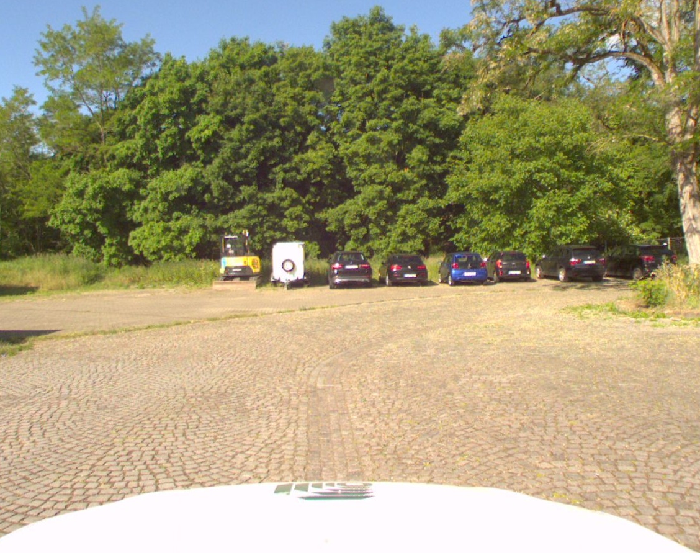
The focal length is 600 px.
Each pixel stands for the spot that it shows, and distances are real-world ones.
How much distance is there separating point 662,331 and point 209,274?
2432cm

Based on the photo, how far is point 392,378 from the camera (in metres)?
7.41

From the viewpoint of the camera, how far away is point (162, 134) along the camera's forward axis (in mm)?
38479

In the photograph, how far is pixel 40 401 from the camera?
6.64 meters

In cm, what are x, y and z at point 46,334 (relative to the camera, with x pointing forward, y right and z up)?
(1258, -657, -124)

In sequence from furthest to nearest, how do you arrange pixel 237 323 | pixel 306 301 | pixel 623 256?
pixel 623 256
pixel 306 301
pixel 237 323

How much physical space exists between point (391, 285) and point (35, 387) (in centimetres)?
2023

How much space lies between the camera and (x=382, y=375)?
24.8 ft

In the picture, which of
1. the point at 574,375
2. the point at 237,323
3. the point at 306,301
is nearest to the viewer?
the point at 574,375

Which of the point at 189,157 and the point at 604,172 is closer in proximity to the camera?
the point at 604,172

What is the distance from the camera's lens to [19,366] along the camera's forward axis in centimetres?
876

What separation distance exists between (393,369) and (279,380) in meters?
1.50

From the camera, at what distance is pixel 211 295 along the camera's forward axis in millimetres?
23960

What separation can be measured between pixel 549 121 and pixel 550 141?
7.12 feet

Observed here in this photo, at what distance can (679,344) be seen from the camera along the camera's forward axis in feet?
28.1

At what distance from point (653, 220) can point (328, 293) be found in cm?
3377

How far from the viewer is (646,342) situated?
8.88 meters

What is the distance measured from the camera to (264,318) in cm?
1527

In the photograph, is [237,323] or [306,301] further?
[306,301]

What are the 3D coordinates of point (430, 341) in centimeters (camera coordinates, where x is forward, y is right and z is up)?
(1032, 131, -107)

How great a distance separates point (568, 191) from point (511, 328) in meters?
25.4

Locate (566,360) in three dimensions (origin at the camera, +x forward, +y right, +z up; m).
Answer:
(7.93, 2.73, -1.05)

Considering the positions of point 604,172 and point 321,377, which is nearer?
point 321,377
